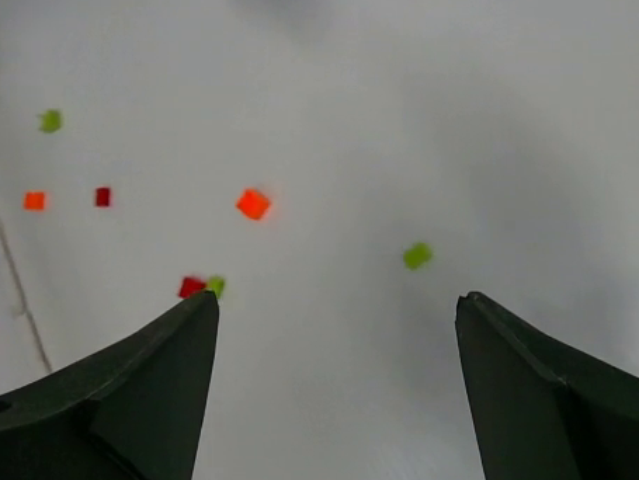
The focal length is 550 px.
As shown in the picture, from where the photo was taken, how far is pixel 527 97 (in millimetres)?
320

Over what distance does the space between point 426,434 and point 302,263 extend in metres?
0.134

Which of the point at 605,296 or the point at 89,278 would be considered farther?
the point at 89,278

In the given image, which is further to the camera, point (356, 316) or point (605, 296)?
point (356, 316)

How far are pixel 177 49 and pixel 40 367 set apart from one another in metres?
0.289

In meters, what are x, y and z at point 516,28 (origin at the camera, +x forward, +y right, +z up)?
(0.328, 0.120, 0.129)

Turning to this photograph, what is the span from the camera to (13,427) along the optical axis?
66 mm

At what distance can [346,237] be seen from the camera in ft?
1.192

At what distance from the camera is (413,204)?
1.132 ft

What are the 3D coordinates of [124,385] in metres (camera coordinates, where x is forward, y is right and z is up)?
(0.090, -0.031, -0.023)

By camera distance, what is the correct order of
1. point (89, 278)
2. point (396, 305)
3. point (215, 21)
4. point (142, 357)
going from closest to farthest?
point (142, 357) < point (396, 305) < point (215, 21) < point (89, 278)

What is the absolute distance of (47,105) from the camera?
0.519 meters

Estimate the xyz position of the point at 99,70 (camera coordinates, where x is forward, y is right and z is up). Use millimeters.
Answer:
(492, -195, 150)

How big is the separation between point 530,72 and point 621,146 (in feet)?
0.227

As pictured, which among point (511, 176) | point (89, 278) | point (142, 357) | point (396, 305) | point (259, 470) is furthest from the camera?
point (89, 278)

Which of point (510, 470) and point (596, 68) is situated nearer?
point (510, 470)

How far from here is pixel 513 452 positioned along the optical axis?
10.3cm

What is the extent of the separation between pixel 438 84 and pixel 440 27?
39 millimetres

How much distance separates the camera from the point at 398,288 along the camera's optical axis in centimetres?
34.3

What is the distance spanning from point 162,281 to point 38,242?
0.492 ft

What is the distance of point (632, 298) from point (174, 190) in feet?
1.064

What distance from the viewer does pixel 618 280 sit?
0.942ft

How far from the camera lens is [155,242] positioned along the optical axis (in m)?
0.438
